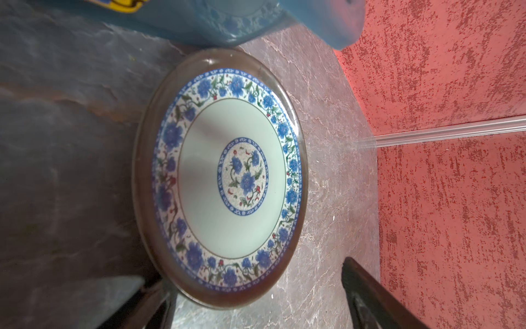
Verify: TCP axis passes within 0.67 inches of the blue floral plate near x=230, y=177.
No.
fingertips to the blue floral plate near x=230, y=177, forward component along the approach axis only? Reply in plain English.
Around 1.9 inches forward.
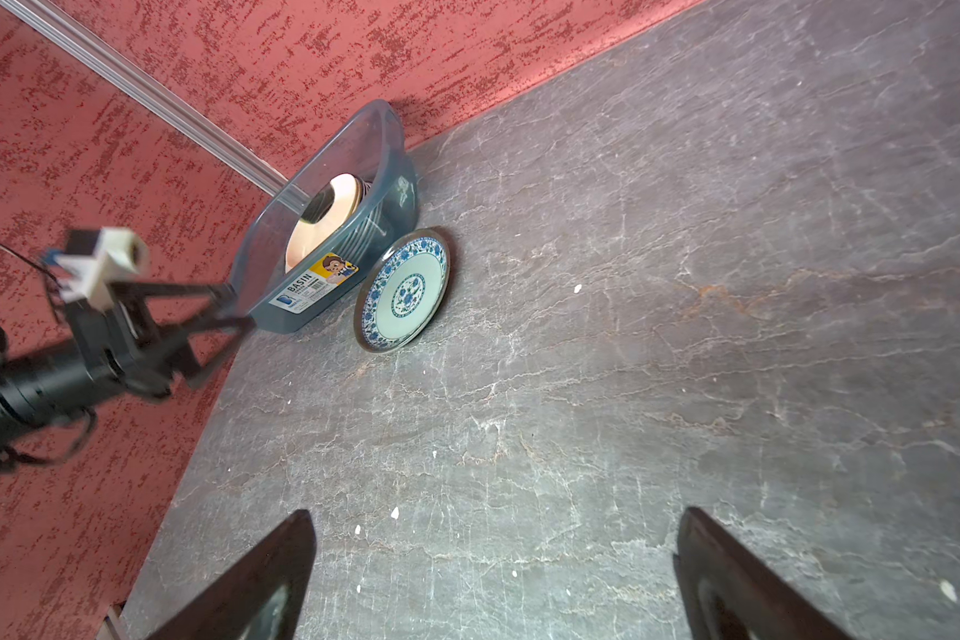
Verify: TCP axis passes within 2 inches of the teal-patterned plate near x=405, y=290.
No.
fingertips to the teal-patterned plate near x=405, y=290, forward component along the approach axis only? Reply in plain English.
Around 13.8 inches forward.
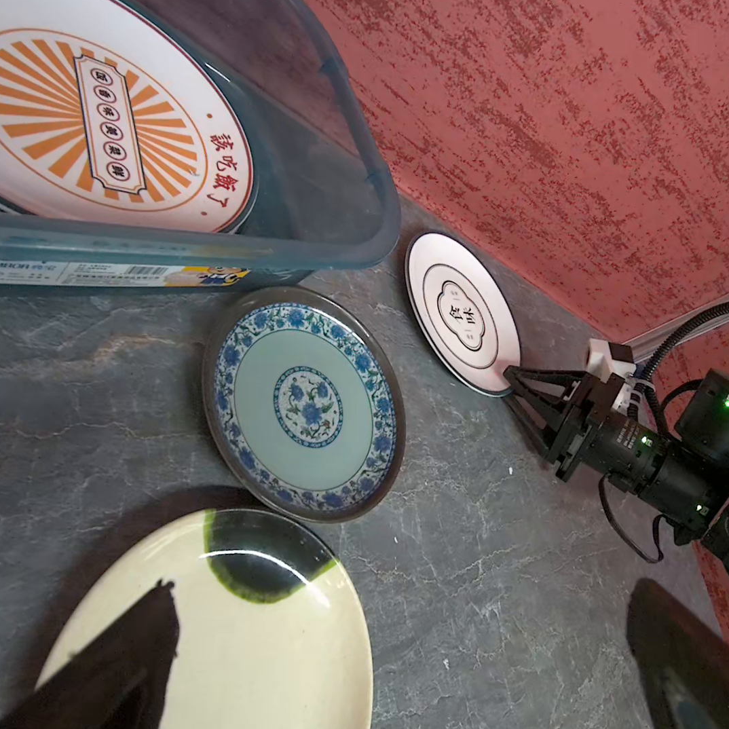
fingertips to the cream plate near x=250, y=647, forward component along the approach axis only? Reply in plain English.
Around 3.1 inches forward.
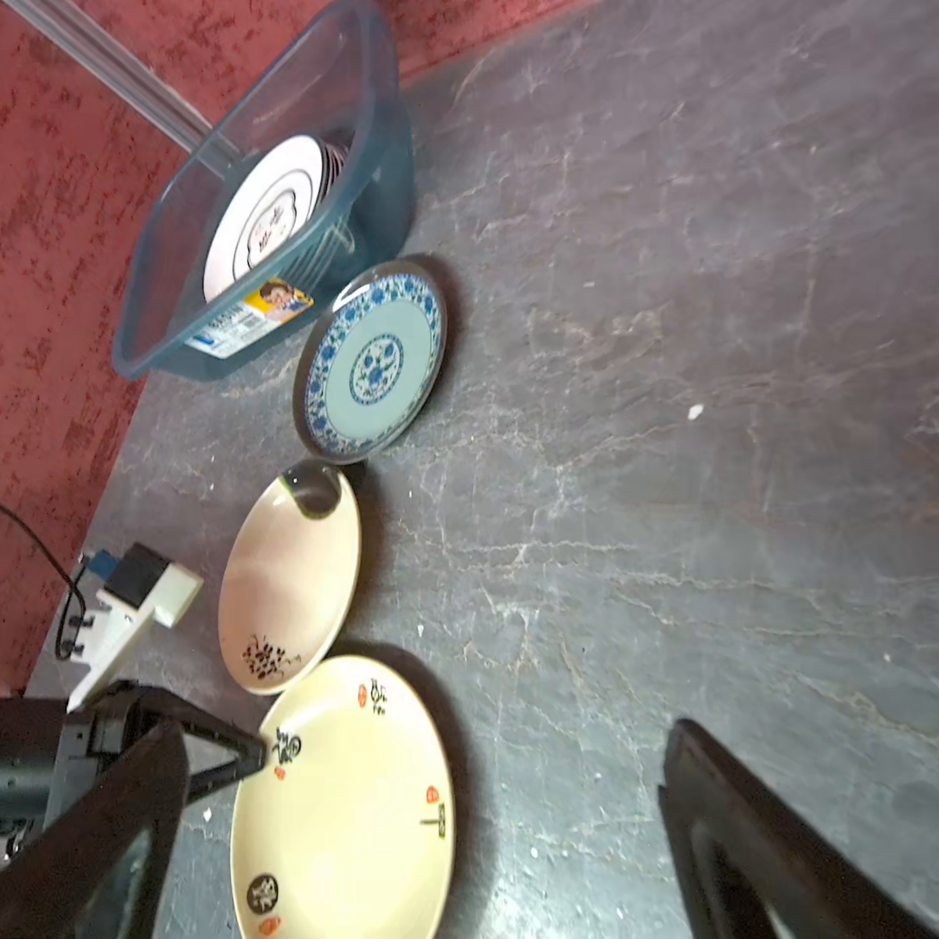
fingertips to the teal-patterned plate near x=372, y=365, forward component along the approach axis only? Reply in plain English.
Around 12.9 inches forward.
